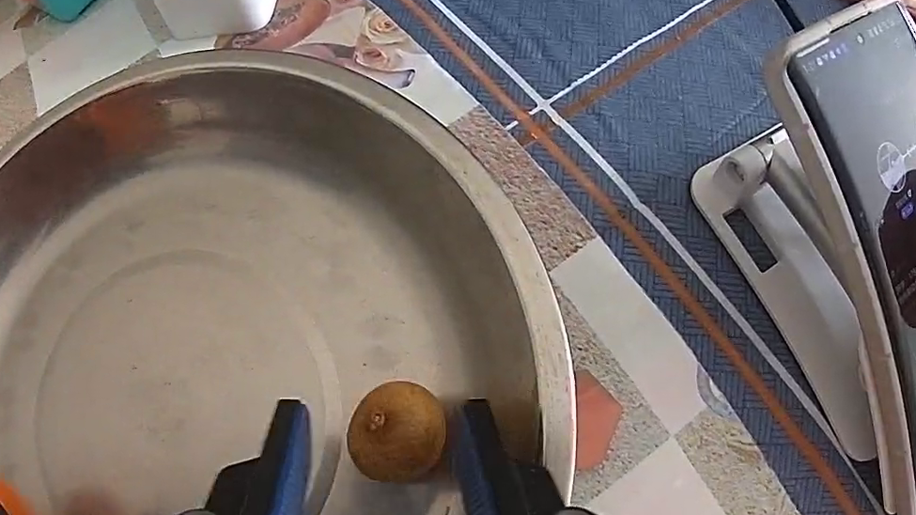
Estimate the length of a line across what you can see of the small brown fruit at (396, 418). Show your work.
True size ~ 2.6 cm
Endpoints: (396, 381), (396, 482)
Size in the image = 482 - 381 = 101 px
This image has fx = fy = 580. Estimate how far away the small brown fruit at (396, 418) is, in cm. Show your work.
Depth = focal length * true size / size in the image = 580 * 2.6 / 101 = 14.9 cm
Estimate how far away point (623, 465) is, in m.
0.143
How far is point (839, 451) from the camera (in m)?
0.128
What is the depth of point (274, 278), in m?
0.182
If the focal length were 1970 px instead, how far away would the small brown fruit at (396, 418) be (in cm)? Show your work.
Depth = focal length * true size / size in the image = 1970 * 2.6 / 101 = 50.7 cm
